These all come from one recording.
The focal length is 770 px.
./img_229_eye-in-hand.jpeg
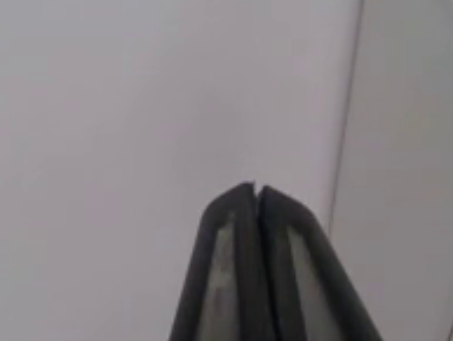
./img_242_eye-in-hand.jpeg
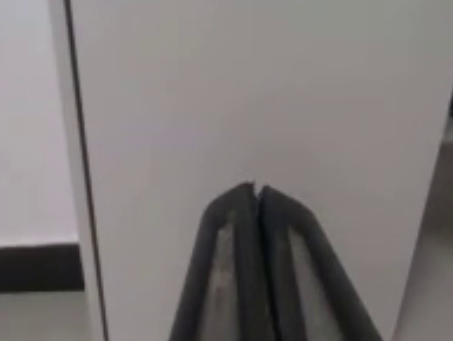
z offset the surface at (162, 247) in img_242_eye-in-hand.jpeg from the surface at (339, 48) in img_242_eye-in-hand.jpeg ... 8 centimetres
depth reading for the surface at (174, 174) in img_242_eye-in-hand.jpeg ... 55 centimetres
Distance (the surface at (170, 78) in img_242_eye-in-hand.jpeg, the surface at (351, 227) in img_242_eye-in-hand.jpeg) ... 19 centimetres
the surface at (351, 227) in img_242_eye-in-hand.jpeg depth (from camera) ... 60 centimetres
